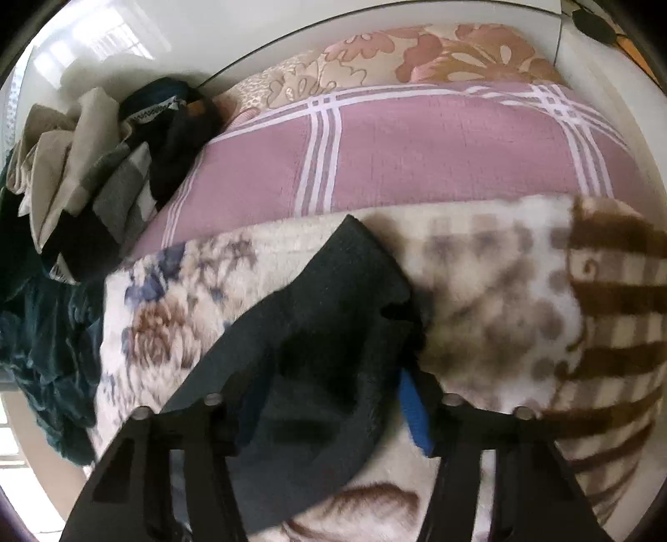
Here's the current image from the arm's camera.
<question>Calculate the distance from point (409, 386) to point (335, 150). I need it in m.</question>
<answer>~0.144 metres</answer>
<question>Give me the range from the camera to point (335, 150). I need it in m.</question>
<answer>~0.151 metres</answer>
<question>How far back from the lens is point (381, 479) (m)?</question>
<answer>~0.094 metres</answer>
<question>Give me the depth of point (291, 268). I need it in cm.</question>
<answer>~13.2 centimetres</answer>
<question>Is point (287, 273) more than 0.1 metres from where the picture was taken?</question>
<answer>yes</answer>
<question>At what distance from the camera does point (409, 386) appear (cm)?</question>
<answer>~8.5 centimetres</answer>
